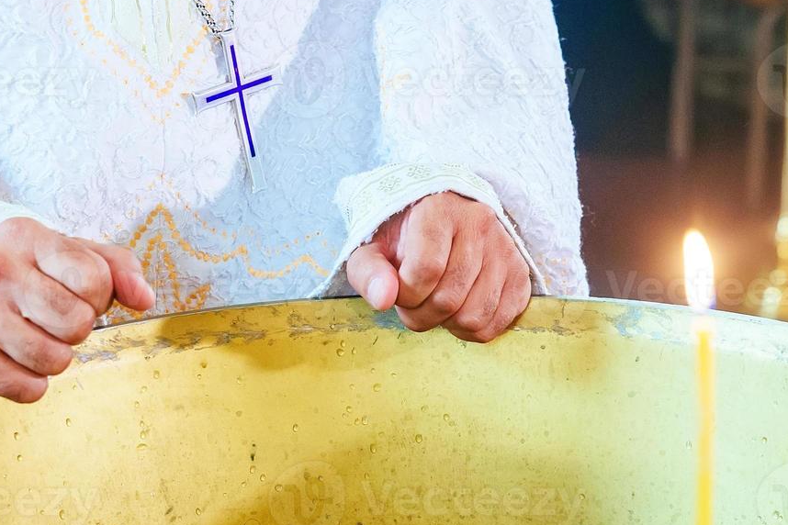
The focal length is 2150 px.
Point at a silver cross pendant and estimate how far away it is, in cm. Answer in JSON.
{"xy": [239, 101], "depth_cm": 154.5}
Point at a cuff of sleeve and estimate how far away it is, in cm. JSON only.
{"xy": [398, 196], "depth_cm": 140.8}
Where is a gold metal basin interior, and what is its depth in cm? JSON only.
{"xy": [405, 498], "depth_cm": 141.6}
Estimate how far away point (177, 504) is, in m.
1.376
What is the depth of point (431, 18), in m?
1.554
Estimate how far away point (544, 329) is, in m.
1.394
